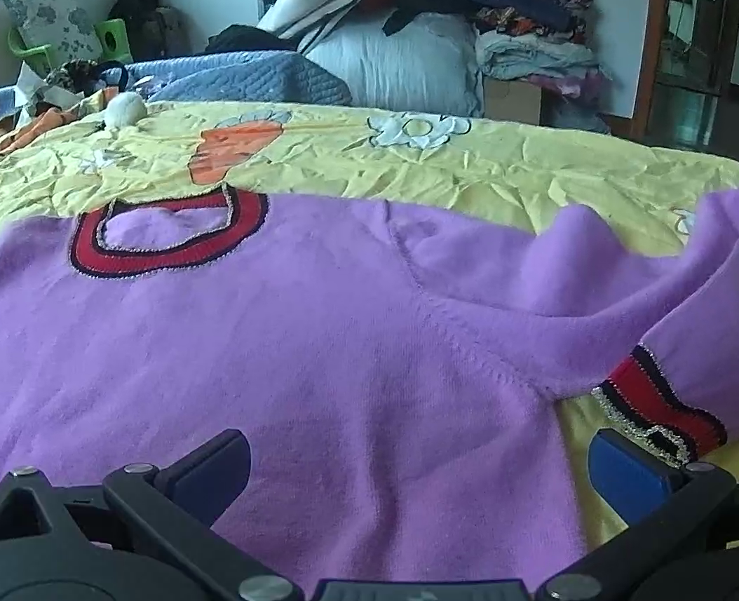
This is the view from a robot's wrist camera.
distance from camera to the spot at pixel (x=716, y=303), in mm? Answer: 195 mm
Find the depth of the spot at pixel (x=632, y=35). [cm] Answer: 174.0 cm
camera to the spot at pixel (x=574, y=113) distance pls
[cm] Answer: 182.2 cm
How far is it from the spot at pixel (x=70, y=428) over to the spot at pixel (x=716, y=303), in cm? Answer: 30.6 cm
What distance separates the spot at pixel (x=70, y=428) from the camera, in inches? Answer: 8.7 in
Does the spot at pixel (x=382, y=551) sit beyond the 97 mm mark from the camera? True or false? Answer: True
